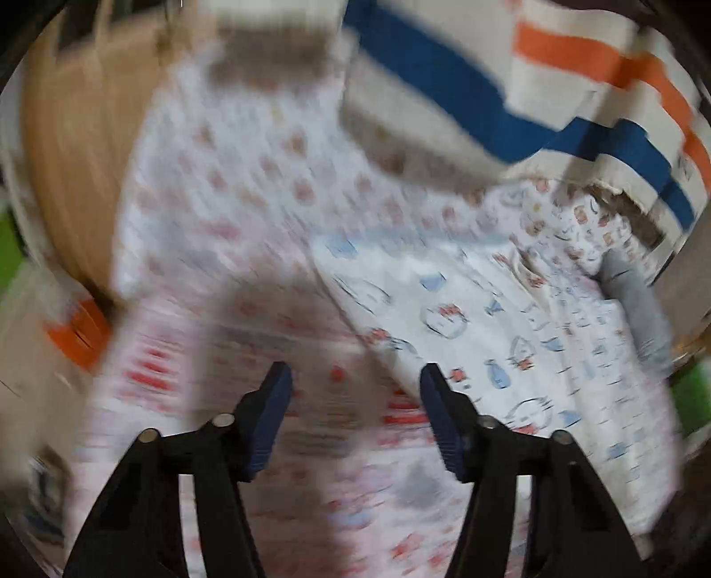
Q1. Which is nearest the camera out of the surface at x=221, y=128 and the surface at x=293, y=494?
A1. The surface at x=293, y=494

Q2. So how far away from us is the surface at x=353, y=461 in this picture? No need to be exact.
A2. ~13 centimetres

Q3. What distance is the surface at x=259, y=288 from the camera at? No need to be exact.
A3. ~20 centimetres

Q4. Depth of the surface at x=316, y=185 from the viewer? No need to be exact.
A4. ~33 centimetres

